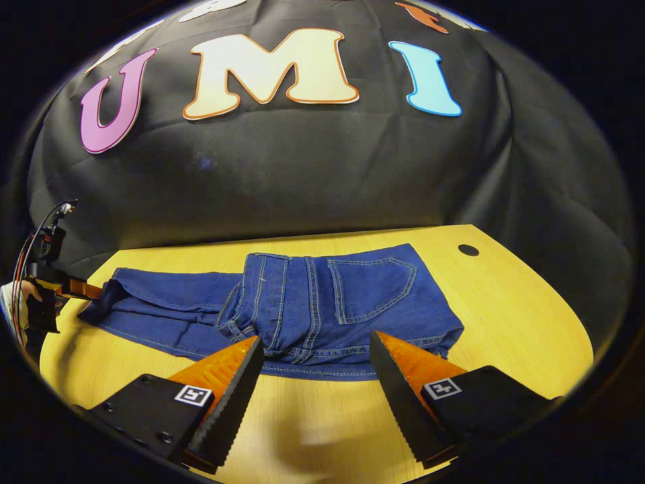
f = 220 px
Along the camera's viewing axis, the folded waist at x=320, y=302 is 25.6 cm out.
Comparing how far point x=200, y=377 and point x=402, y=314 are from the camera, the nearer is point x=200, y=377.
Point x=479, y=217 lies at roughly 57.3 cm from the camera.
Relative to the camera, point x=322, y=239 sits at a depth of 49.8 cm.
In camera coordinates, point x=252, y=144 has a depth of 37.3 cm.
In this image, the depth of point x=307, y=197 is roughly 45.6 cm.
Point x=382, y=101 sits 36.5 cm from the camera.
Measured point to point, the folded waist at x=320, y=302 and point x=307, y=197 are 28.1 cm apart.
